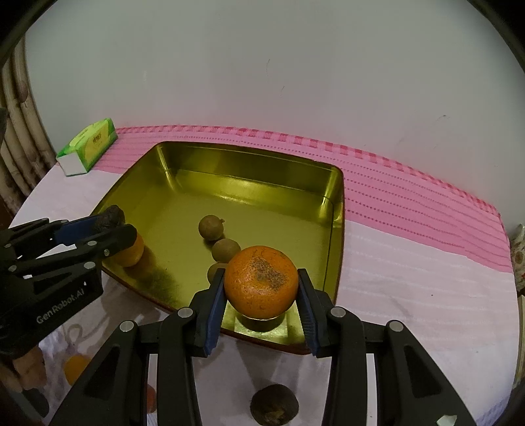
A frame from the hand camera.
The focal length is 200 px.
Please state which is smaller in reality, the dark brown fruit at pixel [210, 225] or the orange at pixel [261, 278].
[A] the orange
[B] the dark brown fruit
[B] the dark brown fruit
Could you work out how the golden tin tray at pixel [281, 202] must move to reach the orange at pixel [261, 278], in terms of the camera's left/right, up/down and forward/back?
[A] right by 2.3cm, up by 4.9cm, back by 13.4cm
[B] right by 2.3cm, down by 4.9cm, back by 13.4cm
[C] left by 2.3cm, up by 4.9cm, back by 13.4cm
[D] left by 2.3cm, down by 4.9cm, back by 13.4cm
[D] left by 2.3cm, down by 4.9cm, back by 13.4cm
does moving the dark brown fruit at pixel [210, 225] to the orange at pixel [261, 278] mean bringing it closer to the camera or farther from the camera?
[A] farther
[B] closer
[B] closer
